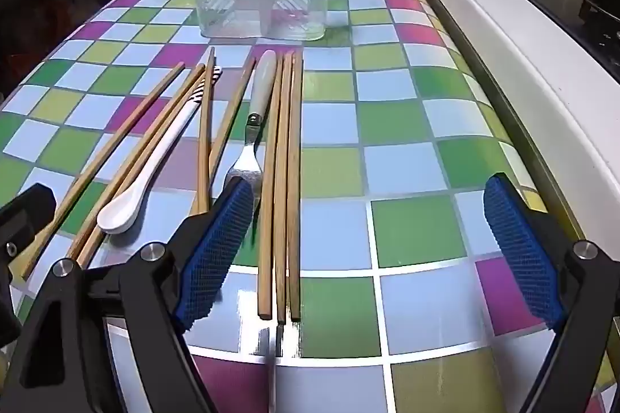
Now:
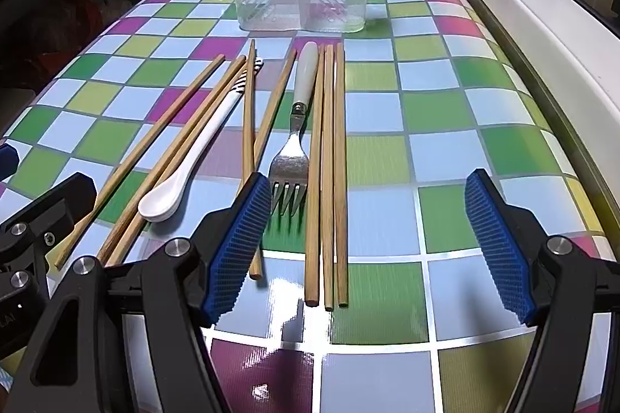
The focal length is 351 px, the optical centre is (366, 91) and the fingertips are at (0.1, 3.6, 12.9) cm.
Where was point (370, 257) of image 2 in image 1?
[321, 271]
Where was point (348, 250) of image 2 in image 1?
[300, 264]
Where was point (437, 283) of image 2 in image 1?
[390, 298]
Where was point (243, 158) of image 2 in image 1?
[198, 170]
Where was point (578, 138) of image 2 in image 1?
[537, 150]
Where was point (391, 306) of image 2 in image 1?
[342, 320]
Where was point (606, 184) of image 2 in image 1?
[564, 197]
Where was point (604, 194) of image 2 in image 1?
[563, 206]
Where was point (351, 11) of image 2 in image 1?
[311, 18]
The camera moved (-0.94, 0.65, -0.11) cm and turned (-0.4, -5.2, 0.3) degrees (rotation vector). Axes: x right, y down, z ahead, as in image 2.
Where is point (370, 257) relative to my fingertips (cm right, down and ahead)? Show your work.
Same point in image 1: (321, 271)
Lens distortion: too large to triangulate
Depth by eye: about 16.3 cm
Right of the camera: about 0.2 cm
Down from the camera: about 8.4 cm
From the fingertips = (right, down, depth) - fingertips = (0.2, 8.4, 16.3) - (0.1, 3.6, 12.9) = (0.1, 4.8, 3.4) cm
If I closed now, would that point be between the fingertips? no
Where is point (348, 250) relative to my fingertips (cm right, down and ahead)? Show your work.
Same point in image 1: (300, 264)
Lens distortion: too large to triangulate
Depth by eye: about 16.6 cm
Right of the camera: about -0.9 cm
Down from the camera: about 8.2 cm
From the fingertips = (right, down, depth) - fingertips = (-0.9, 8.2, 16.6) - (0.1, 3.6, 12.9) = (-1.0, 4.6, 3.7) cm
If I closed now, would that point be between the fingertips? no
